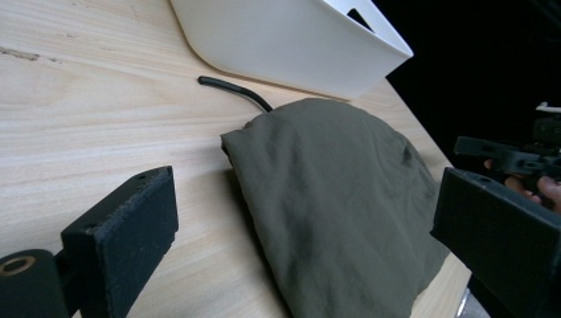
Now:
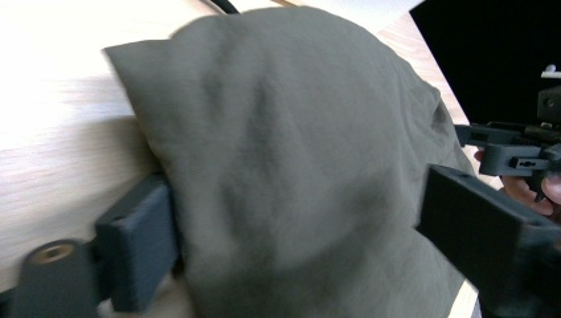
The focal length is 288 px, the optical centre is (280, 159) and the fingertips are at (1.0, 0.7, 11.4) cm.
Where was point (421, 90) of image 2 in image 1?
[391, 139]
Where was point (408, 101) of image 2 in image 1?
[381, 147]
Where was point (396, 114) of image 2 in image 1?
[372, 157]
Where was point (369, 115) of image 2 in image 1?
[356, 158]
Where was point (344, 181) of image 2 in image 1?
[344, 196]
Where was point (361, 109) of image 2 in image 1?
[351, 154]
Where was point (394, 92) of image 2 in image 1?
[370, 143]
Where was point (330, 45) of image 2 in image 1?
[328, 120]
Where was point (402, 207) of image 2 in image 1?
[383, 211]
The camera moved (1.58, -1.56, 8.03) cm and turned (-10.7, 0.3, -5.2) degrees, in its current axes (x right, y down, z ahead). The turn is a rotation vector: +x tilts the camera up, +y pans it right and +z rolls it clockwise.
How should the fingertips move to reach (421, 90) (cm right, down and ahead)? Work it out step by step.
In image 1: (391, 139)
Lens distortion: small
Corrected for the turn = (391, 139) rotated by (10.7, -0.3, 5.2) degrees = (396, 94)
Disparity in x = 396 - 421 = -25 px
Pixels from centre = 396 - 280 = 116 px
Depth = (focal length * move right - pixels from centre * move ahead) / disparity = (288 * 1.58 - 116 * 8.03) / (-25) = (455.04 - 931.48) / (-25) = -476.44 / (-25) = 19.1 cm
Right of the camera = (x - centre x) * depth / focal length = (421 - 280) * 19.1 / 288 = 9.4 cm
Down from the camera = (y - centre y) * depth / focal length = (90 - 159) * 19.1 / 288 = -4.6 cm
Offset = (right, down, depth) - fingertips = (9.4, -4.6, 19.1) - (1.0, 0.7, 11.4) = (8.4, -5.3, 7.7) cm
If I closed now, would that point be between the fingertips? no
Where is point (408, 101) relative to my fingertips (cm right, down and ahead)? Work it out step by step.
In image 1: (381, 147)
Lens distortion: small
Corrected for the turn = (381, 147) rotated by (10.7, -0.3, 5.2) degrees = (385, 102)
Disparity in x = 385 - 408 = -23 px
Pixels from centre = 385 - 280 = 105 px
Depth = (focal length * move right - pixels from centre * move ahead) / disparity = (288 * 1.58 - 105 * 8.03) / (-23) = (455.04 - 843.15) / (-23) = -388.11 / (-23) = 16.9 cm
Right of the camera = (x - centre x) * depth / focal length = (408 - 280) * 16.9 / 288 = 7.5 cm
Down from the camera = (y - centre y) * depth / focal length = (101 - 159) * 16.9 / 288 = -3.4 cm
Offset = (right, down, depth) - fingertips = (7.5, -3.4, 16.9) - (1.0, 0.7, 11.4) = (6.5, -4.1, 5.5) cm
If I closed now, would that point be between the fingertips? no
